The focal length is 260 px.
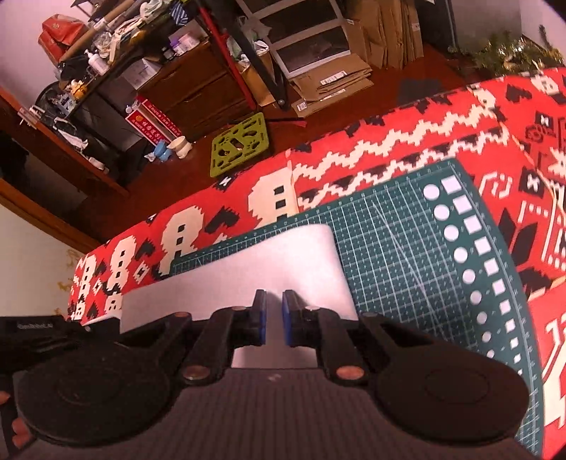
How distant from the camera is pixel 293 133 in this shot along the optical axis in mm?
1067

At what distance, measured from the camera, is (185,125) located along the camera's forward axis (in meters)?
1.390

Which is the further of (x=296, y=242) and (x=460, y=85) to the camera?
(x=460, y=85)

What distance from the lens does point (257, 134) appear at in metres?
1.083

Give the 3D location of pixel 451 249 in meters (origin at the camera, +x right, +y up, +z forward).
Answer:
(0.122, -0.011, 0.151)

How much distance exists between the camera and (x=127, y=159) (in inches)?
70.72

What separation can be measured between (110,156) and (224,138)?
39.81 inches

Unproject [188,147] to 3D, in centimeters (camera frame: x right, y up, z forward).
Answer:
(-50.8, 51.2, 145.0)

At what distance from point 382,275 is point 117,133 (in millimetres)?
2227

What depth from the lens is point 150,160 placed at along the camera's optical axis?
1684 mm

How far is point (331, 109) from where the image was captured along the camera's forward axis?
103.3 centimetres

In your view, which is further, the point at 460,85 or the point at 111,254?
the point at 460,85

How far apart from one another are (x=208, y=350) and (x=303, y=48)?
1.538m

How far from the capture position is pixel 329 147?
25.1cm

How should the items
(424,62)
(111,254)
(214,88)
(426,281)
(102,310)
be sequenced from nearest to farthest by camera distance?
(426,281) < (102,310) < (111,254) < (424,62) < (214,88)

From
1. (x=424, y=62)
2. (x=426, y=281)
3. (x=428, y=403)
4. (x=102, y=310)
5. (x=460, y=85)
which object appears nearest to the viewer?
(x=428, y=403)

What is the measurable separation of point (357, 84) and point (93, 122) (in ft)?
6.099

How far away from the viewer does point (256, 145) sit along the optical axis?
3.449ft

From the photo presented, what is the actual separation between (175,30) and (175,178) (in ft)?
2.710

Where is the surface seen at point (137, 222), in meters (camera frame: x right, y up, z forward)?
(-0.801, 0.065, 1.391)

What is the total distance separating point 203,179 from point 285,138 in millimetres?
452

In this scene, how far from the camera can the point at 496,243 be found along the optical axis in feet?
0.438
